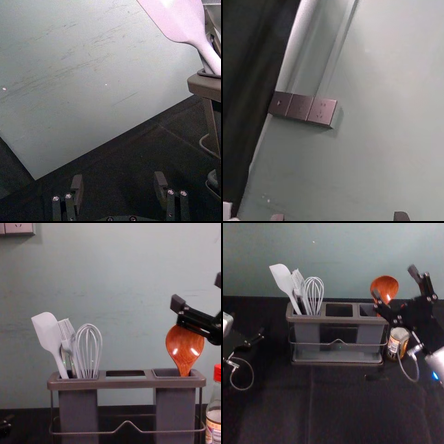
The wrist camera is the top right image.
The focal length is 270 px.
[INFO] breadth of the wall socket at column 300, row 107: 8.8 centimeters.
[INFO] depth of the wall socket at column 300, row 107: 91.0 centimeters.
